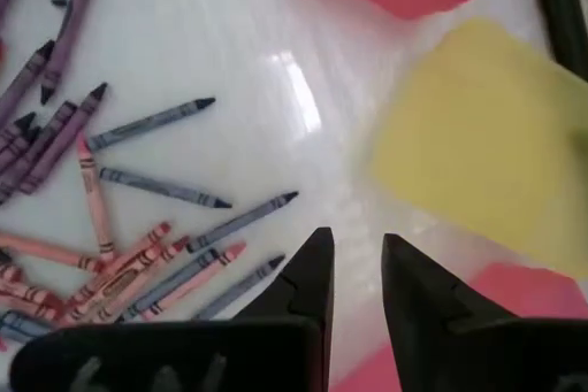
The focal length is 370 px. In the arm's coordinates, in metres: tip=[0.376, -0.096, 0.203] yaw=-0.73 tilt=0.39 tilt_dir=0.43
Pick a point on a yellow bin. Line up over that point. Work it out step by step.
Yellow bin: pixel (516, 150)
Where the gripper would land: (297, 209)
Error right in the picture ≈ 0.183 m
Error up in the picture ≈ 0.048 m
Picture right, in the arm's axes = (cos(yaw), sin(yaw)) = (cos(-0.73), sin(-0.73)) = (0.745, -0.667)
Picture up, in the arm's axes = (-sin(yaw), cos(yaw)) = (0.667, 0.745)
Move = error right × picture right + error up × picture up = 0.183 × (0.745, -0.667) + 0.048 × (0.667, 0.745) = (0.168, -0.086) m
New position = tip + move = (0.376, -0.096) + (0.168, -0.086) = (0.544, -0.182) m
Length of the move = √(0.168² + (-0.086)²) = 0.189 m
Lined up already (within 0.02 m)? 0.189 ≥ 0.02, so no
